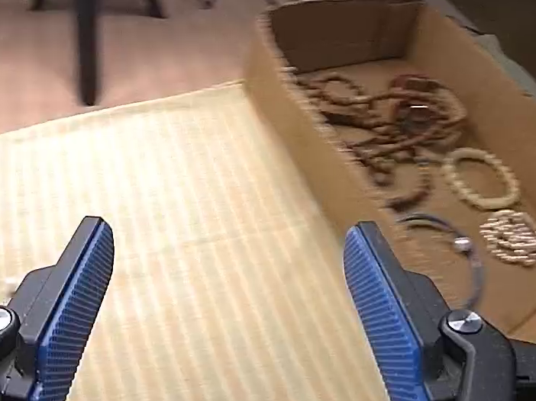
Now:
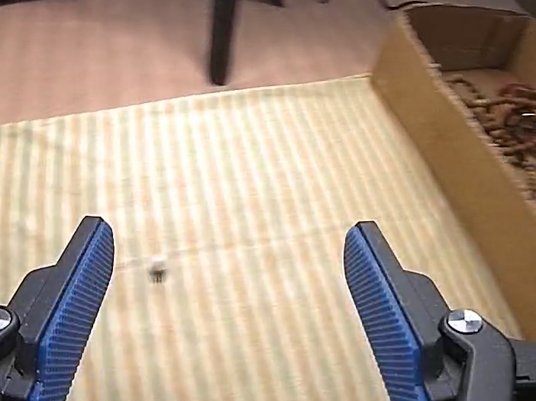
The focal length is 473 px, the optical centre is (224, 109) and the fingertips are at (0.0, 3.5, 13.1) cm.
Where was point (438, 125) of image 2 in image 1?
[297, 130]
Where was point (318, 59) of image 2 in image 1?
[192, 69]
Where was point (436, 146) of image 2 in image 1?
[301, 152]
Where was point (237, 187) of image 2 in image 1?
[91, 208]
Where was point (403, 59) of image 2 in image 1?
[261, 64]
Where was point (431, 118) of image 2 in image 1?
[291, 124]
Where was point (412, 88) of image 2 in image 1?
[272, 94]
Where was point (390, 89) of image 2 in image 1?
[260, 94]
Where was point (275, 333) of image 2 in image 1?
[123, 351]
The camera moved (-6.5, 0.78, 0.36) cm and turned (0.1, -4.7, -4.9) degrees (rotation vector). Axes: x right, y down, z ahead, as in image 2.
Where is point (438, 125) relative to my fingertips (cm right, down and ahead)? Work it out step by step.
Same point in image 1: (297, 130)
Lens distortion: too large to triangulate
Depth ≈ 26.2 cm
Right of the camera ≈ 12.8 cm
Down from the camera ≈ 0.9 cm
Offset = (right, down, depth) − fingertips = (12.8, 0.9, 26.2) − (0.0, 3.5, 13.1) = (12.8, -2.6, 13.1) cm
Between the fingers? no
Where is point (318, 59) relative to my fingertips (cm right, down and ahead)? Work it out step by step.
Same point in image 1: (192, 69)
Lens distortion: small
With the camera's turn undone = (192, 69) rotated by (-0.1, 4.7, 4.9) degrees = (234, 69)
Parallax in x = 234 − 318 = -84 px
Pixels from centre = 234 − 224 = 10 px
Depth = (focal length × move right − pixels from centre × move ahead) ÷ parallax = (473 × (-6.5) − 10 × 0.36) ÷ (-84) = (-3074.5 − 3.6) ÷ (-84) = -3078.1 ÷ (-84) = 36.6 cm
Right of the camera ≈ 7.4 cm
Down from the camera ≈ -4.0 cm
Offset = (right, down, depth) − fingertips = (7.4, -4.0, 36.6) − (0.0, 3.5, 13.1) = (7.4, -7.5, 23.5) cm
Between the fingers? no
